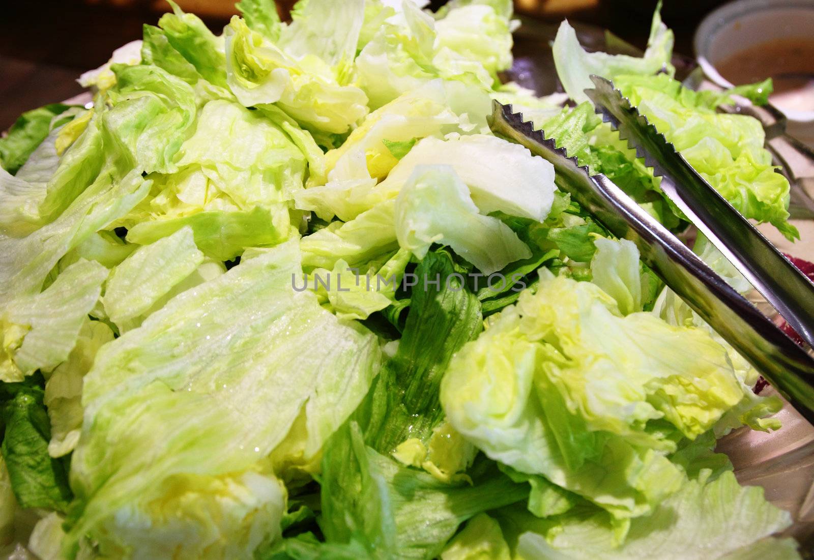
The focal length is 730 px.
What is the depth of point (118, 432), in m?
0.240
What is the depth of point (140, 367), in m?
0.254
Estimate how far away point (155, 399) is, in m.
0.248
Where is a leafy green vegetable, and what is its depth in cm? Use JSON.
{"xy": [588, 394], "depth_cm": 23.8}
